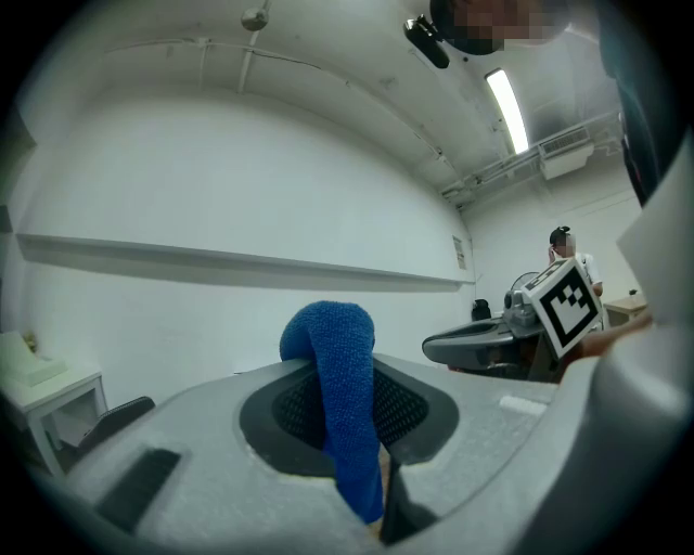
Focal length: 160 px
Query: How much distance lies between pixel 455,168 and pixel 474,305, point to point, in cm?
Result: 242.2 centimeters
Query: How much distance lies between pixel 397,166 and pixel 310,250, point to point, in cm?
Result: 180.2 centimeters
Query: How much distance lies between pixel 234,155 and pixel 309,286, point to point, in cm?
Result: 103.9 centimeters
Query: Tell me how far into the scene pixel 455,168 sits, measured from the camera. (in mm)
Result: 2107 millimeters
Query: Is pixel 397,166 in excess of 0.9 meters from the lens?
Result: Yes
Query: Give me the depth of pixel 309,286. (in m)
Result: 1.111 meters
